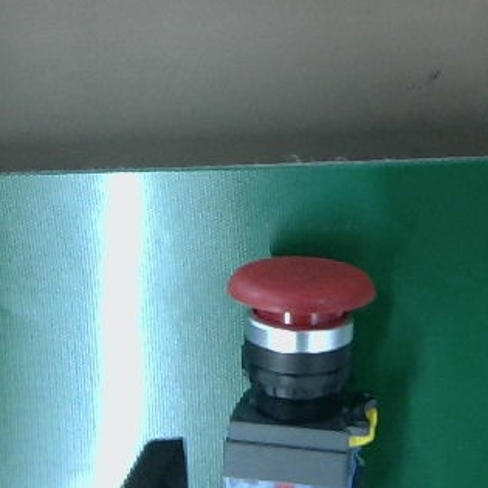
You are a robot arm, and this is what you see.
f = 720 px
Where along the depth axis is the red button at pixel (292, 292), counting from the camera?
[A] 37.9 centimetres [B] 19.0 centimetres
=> B
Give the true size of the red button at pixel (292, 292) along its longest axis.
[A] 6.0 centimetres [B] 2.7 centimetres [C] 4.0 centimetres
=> C
